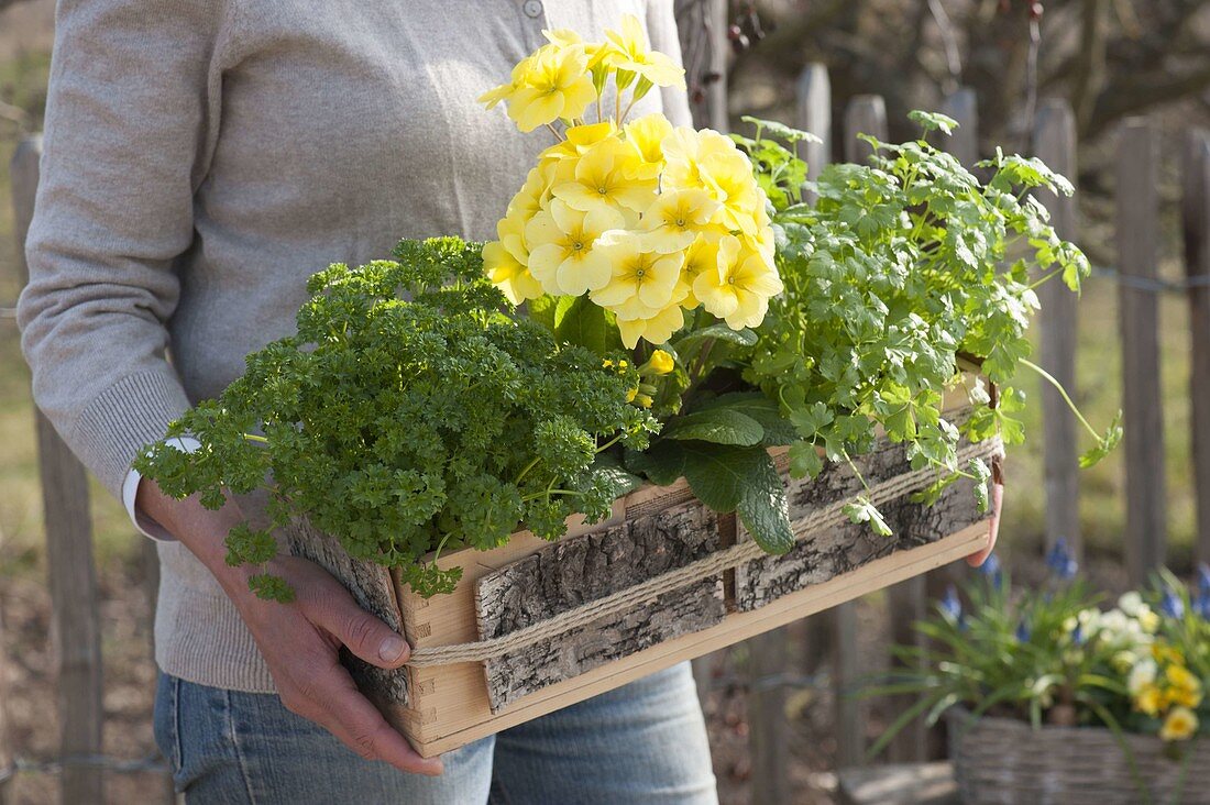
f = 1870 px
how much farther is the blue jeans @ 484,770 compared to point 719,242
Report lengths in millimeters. 229 mm
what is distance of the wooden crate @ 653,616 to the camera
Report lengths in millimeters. 1138 mm
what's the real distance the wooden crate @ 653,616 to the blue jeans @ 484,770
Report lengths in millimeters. 207 mm
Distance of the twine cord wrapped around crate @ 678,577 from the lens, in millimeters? 1129 mm
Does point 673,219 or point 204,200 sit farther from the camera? point 204,200
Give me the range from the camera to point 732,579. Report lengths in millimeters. 1168 mm
